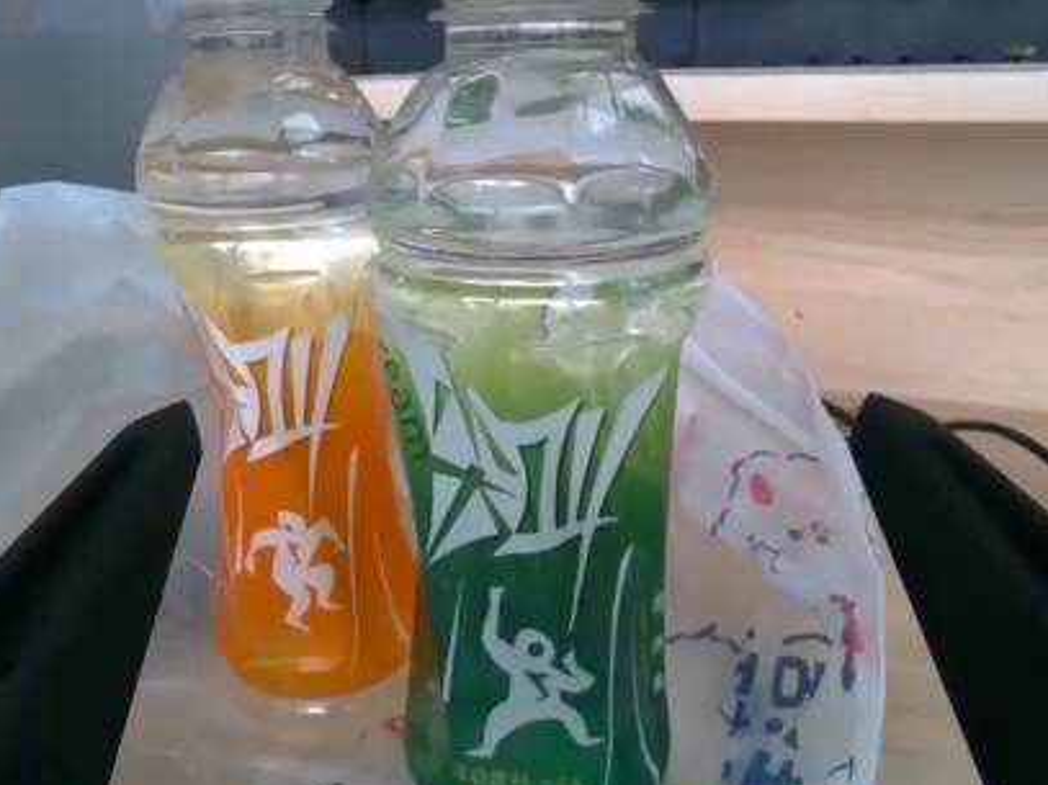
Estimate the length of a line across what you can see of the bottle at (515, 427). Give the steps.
Real size ≈ 5.5 cm
Opposite edges: (397, 427), (673, 427)
Size in the image = 673 - 397 = 276 px
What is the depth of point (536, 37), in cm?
13.8
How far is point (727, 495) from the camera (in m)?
0.29
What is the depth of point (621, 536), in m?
0.18
